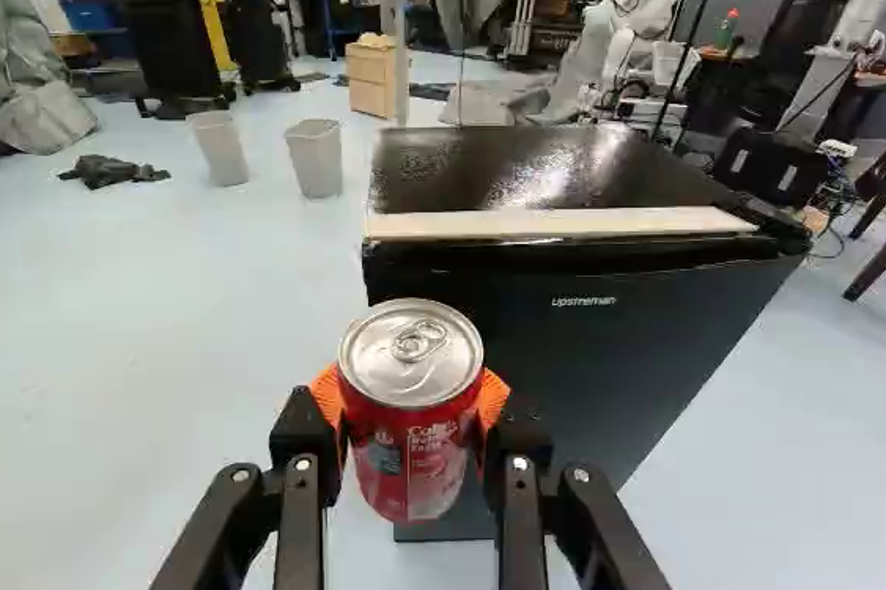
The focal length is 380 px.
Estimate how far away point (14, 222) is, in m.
2.090
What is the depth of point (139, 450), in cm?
105.9
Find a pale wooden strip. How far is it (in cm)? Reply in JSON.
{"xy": [583, 222], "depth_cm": 42.5}
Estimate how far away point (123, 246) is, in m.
1.889
